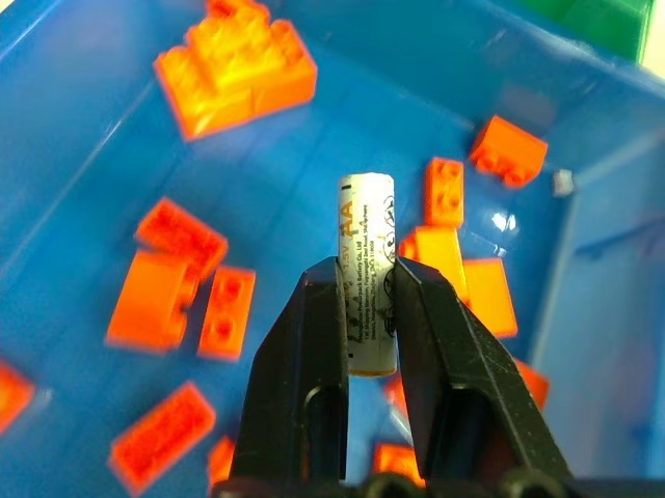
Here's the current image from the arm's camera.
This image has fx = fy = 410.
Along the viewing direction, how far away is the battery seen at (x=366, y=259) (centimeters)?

9.7 cm

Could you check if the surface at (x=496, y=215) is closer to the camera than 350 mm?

yes

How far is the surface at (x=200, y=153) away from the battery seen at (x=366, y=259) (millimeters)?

115 mm

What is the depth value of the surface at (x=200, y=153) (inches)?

7.1 in

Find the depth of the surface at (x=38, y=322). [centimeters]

14.5 cm

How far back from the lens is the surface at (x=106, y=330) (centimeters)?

14.8 cm

